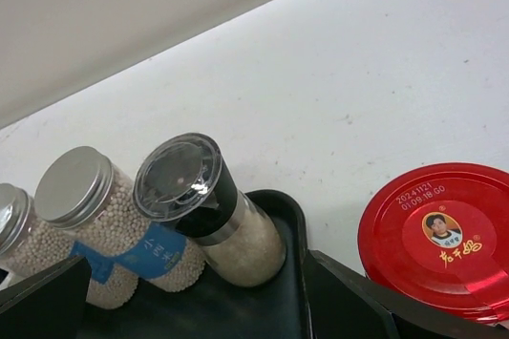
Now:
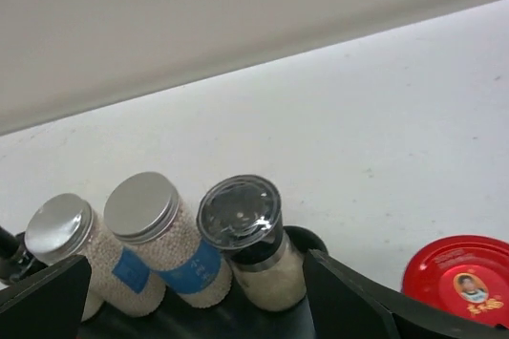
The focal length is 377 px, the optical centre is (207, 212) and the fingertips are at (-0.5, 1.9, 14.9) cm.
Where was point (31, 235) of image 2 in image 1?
out of view
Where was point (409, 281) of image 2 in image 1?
[366, 231]
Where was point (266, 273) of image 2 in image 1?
[229, 244]
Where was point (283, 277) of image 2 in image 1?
[250, 247]
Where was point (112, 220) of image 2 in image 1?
[42, 205]
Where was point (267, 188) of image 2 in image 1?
[207, 145]
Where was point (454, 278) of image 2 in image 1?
[422, 220]
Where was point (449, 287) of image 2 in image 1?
[415, 233]
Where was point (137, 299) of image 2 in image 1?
[104, 290]
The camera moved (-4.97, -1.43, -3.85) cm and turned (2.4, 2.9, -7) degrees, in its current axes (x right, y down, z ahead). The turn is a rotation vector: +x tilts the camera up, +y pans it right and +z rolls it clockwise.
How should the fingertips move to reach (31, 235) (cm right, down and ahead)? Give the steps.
Match in image 1: out of view, so can't triangulate
Estimated depth ≈ 30.3 cm
Right of the camera ≈ -14.3 cm
Down from the camera ≈ 1.9 cm
Offset = (right, down, depth) - fingertips = (-14.3, 1.9, 30.3) - (-0.5, 1.9, 14.9) = (-13.8, 0.0, 15.4) cm
Between the fingers? no
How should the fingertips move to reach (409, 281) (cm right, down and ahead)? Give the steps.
Match in image 1: (366, 231)
Lens distortion: small
Corrected for the turn = (366, 231) rotated by (-2.4, -2.9, 7) degrees = (340, 264)
Disparity in x = 340 - 409 = -69 px
Pixels from centre = 340 - 207 = 133 px
Depth = (focal length * move right - pixels from centre * move ahead) / disparity = (377 * (-4.97) - 133 * (-3.85)) / (-69) = (-1873.69 - (-512.05)) / (-69) = -1361.64 / (-69) = 19.7 cm
Right of the camera = (x - centre x) * depth / focal length = (409 - 207) * 19.7 / 377 = 10.6 cm
Down from the camera = (y - centre y) * depth / focal length = (281 - 212) * 19.7 / 377 = 3.6 cm
Offset = (right, down, depth) - fingertips = (10.6, 3.6, 19.7) - (-0.5, 1.9, 14.9) = (11.1, 1.7, 4.8) cm
Between the fingers? no
